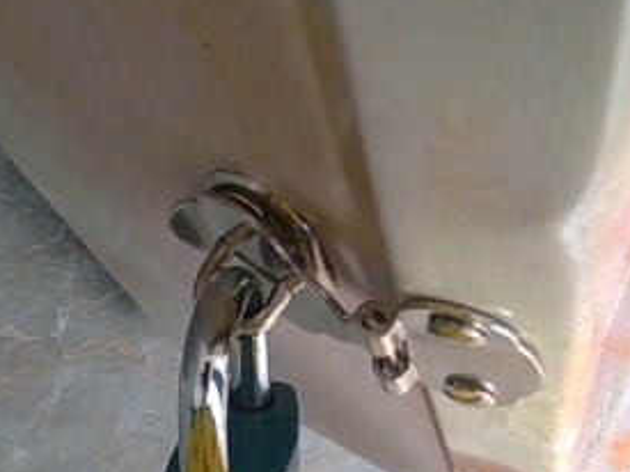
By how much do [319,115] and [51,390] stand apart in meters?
0.141

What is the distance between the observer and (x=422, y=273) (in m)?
0.072

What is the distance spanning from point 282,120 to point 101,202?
0.057 m

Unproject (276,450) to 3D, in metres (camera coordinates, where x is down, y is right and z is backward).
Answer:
(0.020, -0.004, -0.085)

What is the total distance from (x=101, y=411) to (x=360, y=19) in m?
0.171

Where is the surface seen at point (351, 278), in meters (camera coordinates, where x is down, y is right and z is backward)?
(0.004, 0.003, -0.082)

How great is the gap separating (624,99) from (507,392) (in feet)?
0.129

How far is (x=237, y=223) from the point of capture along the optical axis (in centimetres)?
8.0

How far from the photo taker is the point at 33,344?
17.4cm

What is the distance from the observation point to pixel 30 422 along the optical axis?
18.4 centimetres

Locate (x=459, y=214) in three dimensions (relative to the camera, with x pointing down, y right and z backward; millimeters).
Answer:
(-1, 10, -63)

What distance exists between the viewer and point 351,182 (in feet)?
0.222

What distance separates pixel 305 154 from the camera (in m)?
0.069

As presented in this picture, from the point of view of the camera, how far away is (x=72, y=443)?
0.201m

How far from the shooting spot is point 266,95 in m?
0.065

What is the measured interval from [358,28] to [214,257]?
0.034 meters

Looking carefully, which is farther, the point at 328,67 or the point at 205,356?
the point at 205,356

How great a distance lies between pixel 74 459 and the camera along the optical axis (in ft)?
0.672

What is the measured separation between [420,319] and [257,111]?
0.88 inches

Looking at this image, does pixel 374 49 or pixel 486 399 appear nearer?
pixel 374 49
